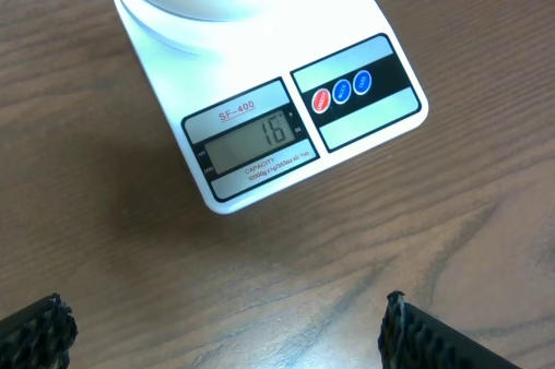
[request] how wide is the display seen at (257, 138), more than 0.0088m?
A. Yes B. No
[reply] A.
